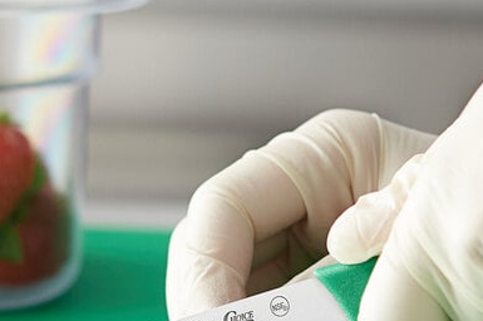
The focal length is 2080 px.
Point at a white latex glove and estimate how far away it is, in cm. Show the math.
Location: (281, 220)
Edge pixels: (176, 317), (376, 117)
Size in pixels = √((376 − 176)² + (317 − 117)²) = 283 px
Physical size ≈ 9.1 cm
Depth = focal length × physical size ÷ size in pixels = 2080 × 9.1 ÷ 283 = 66.9 cm
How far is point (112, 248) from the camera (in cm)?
85.8
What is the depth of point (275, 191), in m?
0.661
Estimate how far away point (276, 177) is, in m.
0.662
